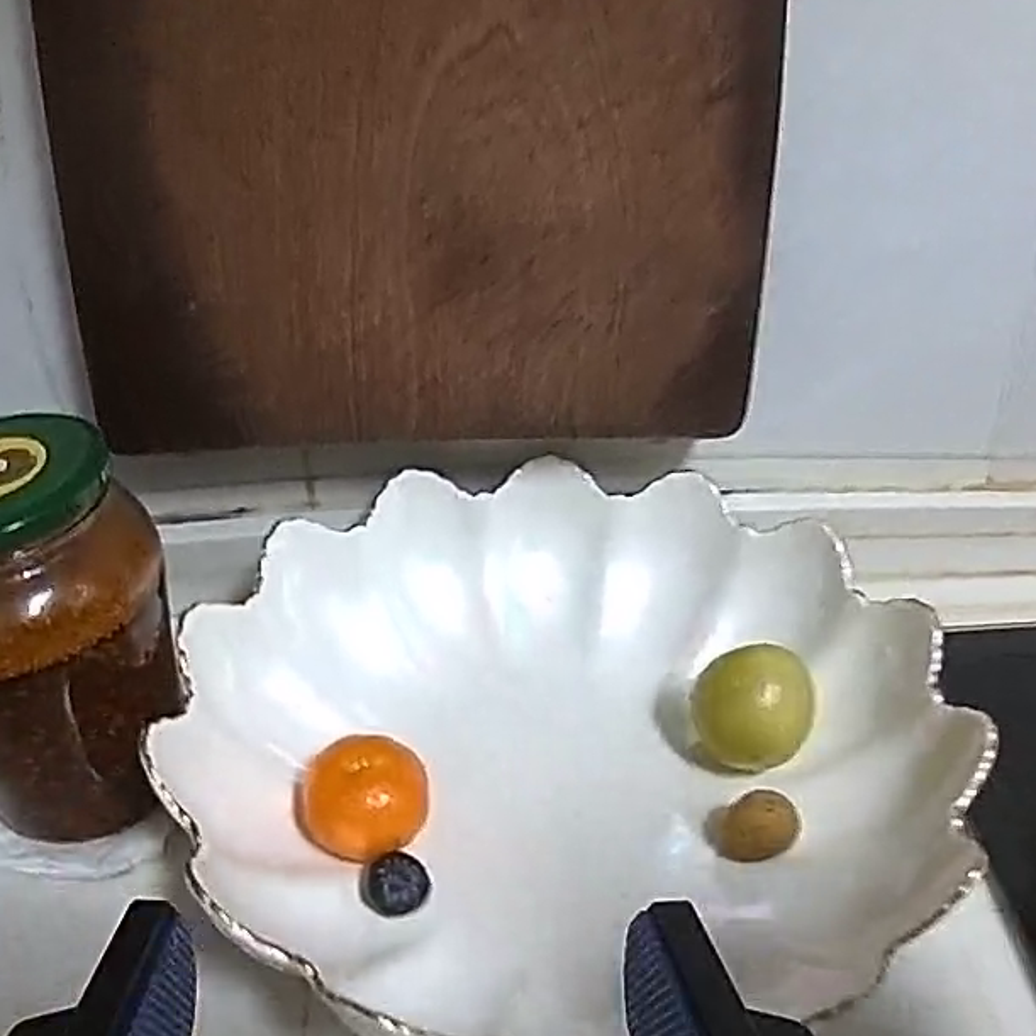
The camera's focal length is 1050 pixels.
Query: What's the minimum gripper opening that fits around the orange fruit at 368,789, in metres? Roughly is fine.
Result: 0.05 m.
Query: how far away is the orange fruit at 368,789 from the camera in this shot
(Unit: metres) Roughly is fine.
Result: 0.35 m.
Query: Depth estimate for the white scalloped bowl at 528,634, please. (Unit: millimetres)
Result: 445 mm.
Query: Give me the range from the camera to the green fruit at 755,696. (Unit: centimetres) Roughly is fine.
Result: 36 cm.
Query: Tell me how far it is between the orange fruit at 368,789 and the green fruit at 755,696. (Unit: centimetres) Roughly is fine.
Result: 14 cm.
